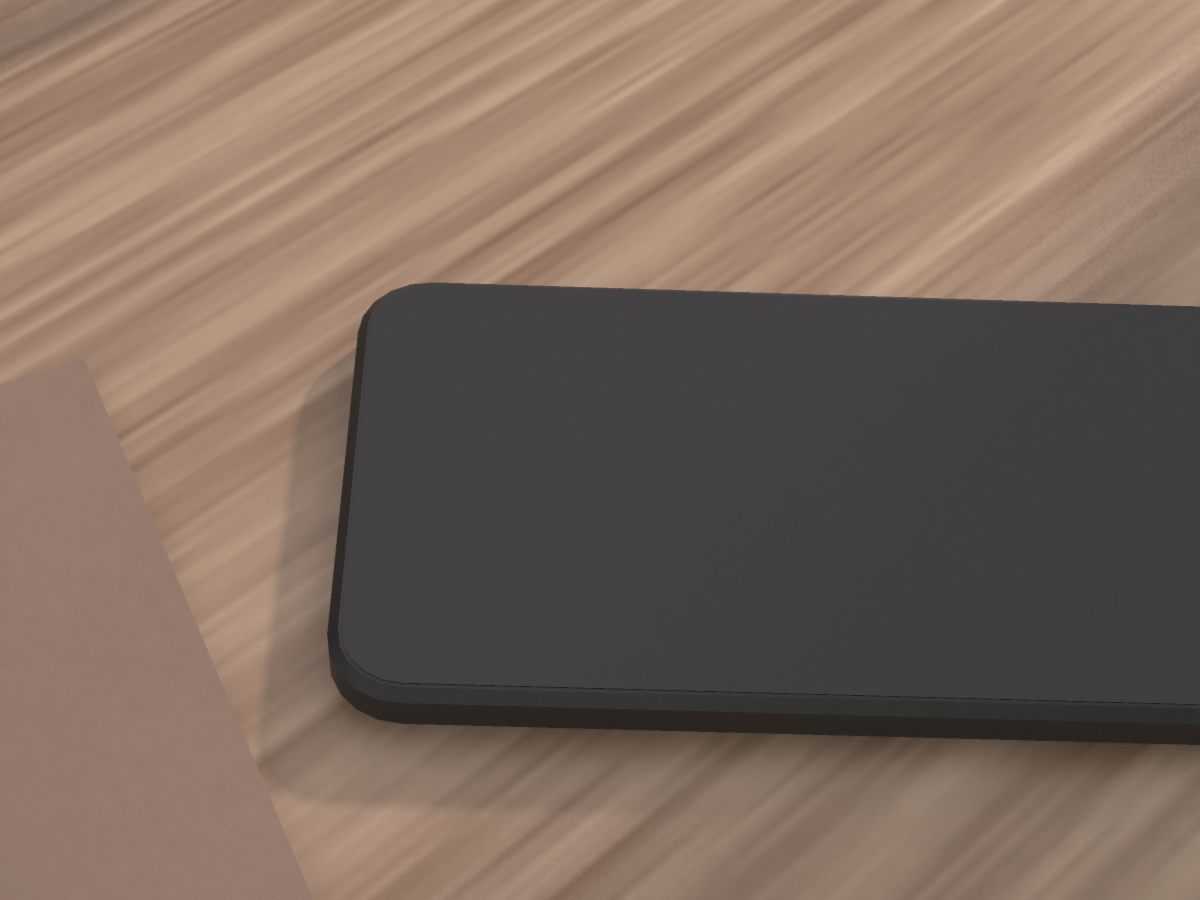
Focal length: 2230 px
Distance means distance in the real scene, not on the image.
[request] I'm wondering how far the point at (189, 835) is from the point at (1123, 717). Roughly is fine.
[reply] approx. 0.12 meters
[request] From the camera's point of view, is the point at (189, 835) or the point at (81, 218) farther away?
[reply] the point at (81, 218)
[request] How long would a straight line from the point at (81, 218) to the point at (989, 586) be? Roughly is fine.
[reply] approx. 0.15 meters
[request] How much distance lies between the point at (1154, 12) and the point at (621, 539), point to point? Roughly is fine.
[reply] approx. 0.16 meters
